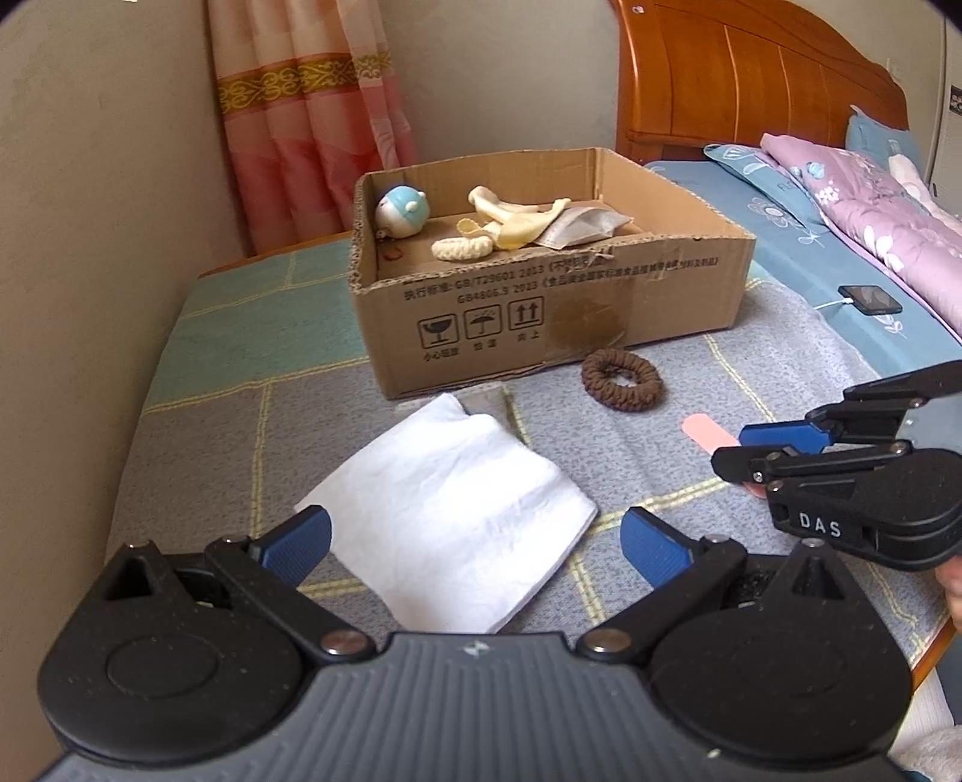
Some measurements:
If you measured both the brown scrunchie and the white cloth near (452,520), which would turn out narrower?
brown scrunchie

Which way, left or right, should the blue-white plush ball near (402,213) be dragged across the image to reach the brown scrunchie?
right

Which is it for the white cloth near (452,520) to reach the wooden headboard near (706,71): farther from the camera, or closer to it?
farther

